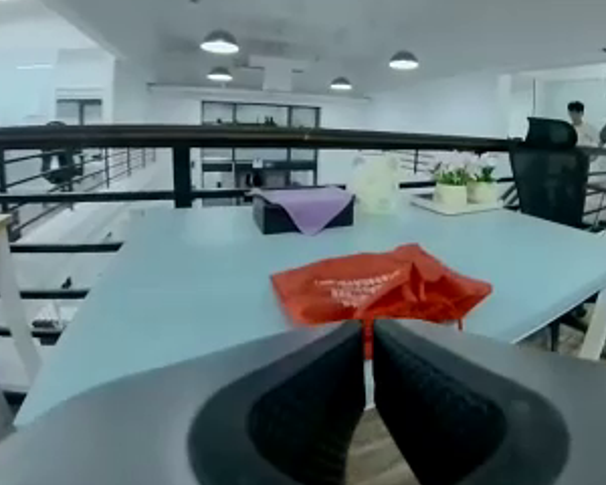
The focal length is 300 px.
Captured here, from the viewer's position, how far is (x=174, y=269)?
56.0 cm

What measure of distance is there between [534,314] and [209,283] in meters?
0.510

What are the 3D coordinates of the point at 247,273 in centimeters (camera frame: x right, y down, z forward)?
(-9.8, 5.6, 55.7)

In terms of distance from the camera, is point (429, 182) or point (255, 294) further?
point (429, 182)

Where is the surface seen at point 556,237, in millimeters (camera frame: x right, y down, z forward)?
(679, 20, 665)

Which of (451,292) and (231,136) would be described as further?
(231,136)

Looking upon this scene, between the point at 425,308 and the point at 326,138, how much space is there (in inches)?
34.48

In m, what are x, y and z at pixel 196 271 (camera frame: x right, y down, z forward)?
(-0.189, 0.055, 0.556)

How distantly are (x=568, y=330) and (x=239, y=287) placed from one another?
5.846 ft

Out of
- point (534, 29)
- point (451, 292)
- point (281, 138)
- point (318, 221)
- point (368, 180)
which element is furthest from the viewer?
point (534, 29)

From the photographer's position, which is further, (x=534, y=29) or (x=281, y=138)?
(x=534, y=29)

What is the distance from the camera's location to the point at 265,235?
0.746 m

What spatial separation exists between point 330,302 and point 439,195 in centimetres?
74.7

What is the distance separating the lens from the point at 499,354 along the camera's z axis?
73mm

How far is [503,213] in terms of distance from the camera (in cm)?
91.4

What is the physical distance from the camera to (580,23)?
2089 millimetres

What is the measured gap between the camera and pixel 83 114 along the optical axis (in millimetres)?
4336

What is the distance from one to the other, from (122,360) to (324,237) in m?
0.496

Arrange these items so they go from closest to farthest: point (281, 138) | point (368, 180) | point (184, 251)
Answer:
point (184, 251) → point (368, 180) → point (281, 138)

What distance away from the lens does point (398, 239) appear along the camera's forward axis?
716 mm

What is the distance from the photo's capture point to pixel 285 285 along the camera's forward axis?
0.475 meters

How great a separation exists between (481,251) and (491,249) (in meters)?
0.032

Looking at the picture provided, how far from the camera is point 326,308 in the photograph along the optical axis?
39.5 centimetres
